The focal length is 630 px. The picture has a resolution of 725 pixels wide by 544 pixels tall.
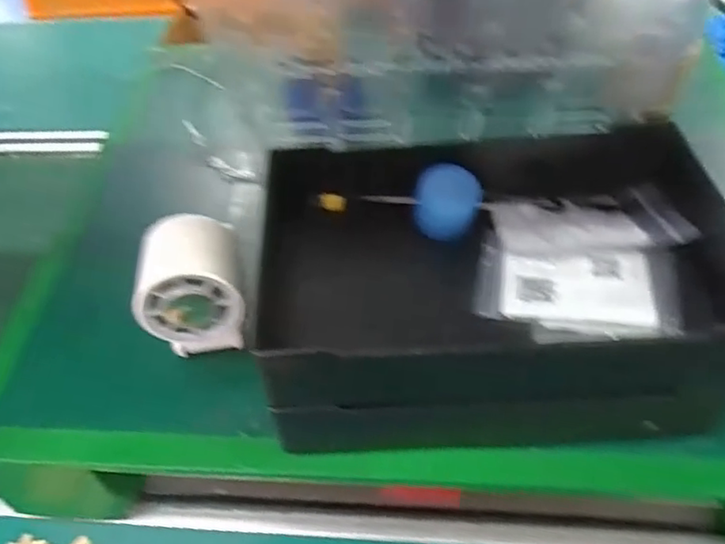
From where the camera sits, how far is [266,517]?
0.489 metres

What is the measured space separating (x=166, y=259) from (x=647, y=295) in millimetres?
282

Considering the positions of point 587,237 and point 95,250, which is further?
point 95,250

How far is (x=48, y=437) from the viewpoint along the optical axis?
38.9 cm

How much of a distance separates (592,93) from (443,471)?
0.254m

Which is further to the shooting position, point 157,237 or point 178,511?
point 178,511

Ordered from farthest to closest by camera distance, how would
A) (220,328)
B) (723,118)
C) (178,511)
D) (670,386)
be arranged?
(723,118) > (178,511) > (220,328) > (670,386)

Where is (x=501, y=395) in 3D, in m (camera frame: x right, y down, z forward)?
(0.078, 0.070, 0.362)

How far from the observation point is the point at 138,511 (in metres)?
0.459

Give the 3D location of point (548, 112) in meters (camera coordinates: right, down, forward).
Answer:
(0.118, -0.102, 0.412)

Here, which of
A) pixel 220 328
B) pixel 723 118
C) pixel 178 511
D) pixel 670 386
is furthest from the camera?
pixel 723 118

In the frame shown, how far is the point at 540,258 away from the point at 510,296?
0.036 m

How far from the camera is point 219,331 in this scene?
0.390 m

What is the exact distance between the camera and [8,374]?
0.422 metres

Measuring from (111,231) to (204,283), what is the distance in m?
0.203

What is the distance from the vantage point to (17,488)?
0.442 metres

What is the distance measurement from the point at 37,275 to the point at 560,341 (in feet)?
1.225

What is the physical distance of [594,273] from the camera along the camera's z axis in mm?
380

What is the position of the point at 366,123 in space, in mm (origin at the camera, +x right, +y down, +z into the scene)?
(2, -100, 425)

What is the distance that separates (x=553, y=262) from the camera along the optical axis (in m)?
0.389

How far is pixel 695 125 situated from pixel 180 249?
0.473m

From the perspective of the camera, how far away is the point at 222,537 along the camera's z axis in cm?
59.4

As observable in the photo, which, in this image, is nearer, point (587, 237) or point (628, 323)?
point (628, 323)
